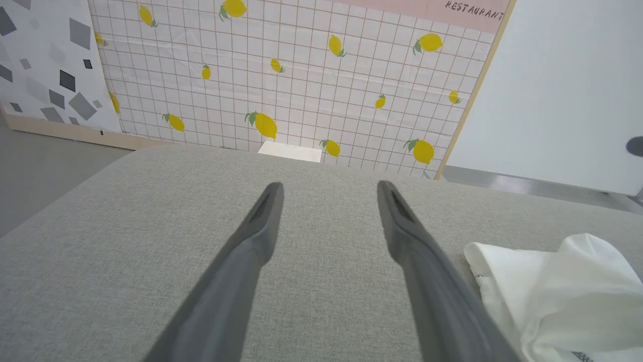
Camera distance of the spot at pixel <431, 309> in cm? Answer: 6.6 cm, roughly.
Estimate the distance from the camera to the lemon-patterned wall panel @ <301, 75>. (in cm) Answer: Maybe 82.5 cm.
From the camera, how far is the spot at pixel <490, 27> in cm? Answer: Estimated at 71.9 cm.
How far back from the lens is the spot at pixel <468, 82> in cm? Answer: 80.0 cm, roughly.
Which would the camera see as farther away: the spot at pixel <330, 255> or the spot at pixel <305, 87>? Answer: Probably the spot at pixel <305, 87>.
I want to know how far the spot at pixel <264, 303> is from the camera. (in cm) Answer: I'd say 20.1 cm.
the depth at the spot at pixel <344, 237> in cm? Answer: I'd estimate 27.6 cm.
